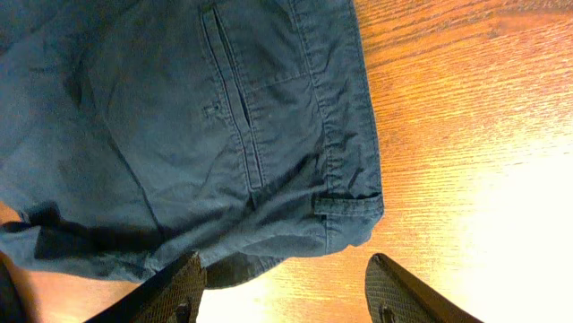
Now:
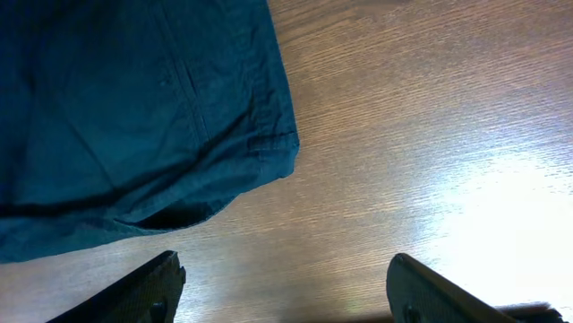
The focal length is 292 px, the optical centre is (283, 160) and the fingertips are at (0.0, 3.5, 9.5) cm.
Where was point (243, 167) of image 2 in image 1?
[305, 231]
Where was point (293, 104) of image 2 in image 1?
[379, 155]
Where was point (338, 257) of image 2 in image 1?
out of view
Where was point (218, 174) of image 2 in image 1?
[271, 234]
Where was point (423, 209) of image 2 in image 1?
out of view
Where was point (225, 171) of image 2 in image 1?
[280, 232]
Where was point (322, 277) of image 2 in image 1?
out of view
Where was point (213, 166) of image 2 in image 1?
[266, 226]
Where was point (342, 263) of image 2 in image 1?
out of view
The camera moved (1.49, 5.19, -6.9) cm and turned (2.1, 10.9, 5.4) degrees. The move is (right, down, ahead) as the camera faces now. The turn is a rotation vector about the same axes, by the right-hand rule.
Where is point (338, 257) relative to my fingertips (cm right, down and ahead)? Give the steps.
Match in image 1: out of view, so can't triangulate
Estimated depth ≈ 31.1 cm
Right of the camera = (x - centre x) * depth / focal length = (338 - 283) * 31.1 / 292 = 5.9 cm
Down from the camera = (y - centre y) * depth / focal length = (257 - 160) * 31.1 / 292 = 10.3 cm
Offset = (right, down, depth) - fingertips = (5.9, 10.3, 31.1) - (0.0, 3.5, 9.5) = (5.9, 6.8, 21.6) cm
Would the fingertips close on that exact spot? no
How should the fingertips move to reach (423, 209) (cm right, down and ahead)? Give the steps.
Match in image 1: out of view, so can't triangulate
Estimated depth ≈ 28.4 cm
Right of the camera = (x - centre x) * depth / focal length = (423 - 283) * 28.4 / 292 = 13.6 cm
Down from the camera = (y - centre y) * depth / focal length = (209 - 160) * 28.4 / 292 = 4.8 cm
Offset = (right, down, depth) - fingertips = (13.6, 4.8, 28.4) - (0.0, 3.5, 9.5) = (13.6, 1.3, 18.9) cm
Would the fingertips close on that exact spot? no
